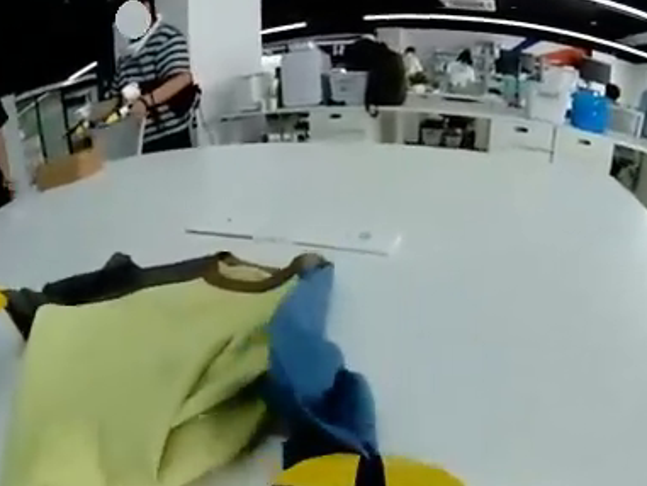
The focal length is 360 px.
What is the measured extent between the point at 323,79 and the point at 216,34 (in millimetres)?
1162

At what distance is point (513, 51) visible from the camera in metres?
4.455

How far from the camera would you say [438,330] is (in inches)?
10.57

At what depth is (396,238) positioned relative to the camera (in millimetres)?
411

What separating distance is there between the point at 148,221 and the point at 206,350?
1.349ft

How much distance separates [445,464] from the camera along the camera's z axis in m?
0.165

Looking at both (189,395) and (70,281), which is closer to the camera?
(189,395)

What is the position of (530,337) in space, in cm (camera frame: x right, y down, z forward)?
(16.5, 7.3, 24.6)

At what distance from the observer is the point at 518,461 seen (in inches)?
6.12

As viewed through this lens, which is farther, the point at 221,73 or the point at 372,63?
the point at 221,73

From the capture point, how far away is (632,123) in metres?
2.036

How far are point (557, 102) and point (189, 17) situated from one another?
2678 millimetres

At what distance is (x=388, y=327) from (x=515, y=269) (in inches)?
6.44

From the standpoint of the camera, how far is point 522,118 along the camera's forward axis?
5.930 feet

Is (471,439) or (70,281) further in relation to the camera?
(70,281)

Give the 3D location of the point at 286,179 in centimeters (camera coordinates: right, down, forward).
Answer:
(-7.0, -11.9, 66.3)

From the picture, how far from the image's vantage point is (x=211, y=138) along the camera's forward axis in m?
2.749
